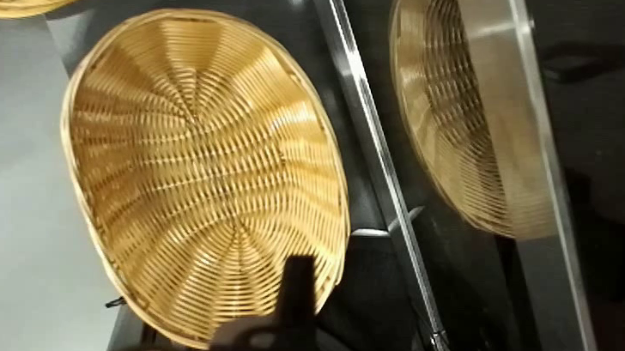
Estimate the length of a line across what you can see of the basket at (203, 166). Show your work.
Actual span ≈ 16.2 cm
Edges: (83, 212), (331, 128)
Span in the image = √((331 - 83)² + (212 - 128)²) = 262 px
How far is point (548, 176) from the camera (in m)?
0.153
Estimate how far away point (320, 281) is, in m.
0.448
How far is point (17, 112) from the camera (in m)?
1.261
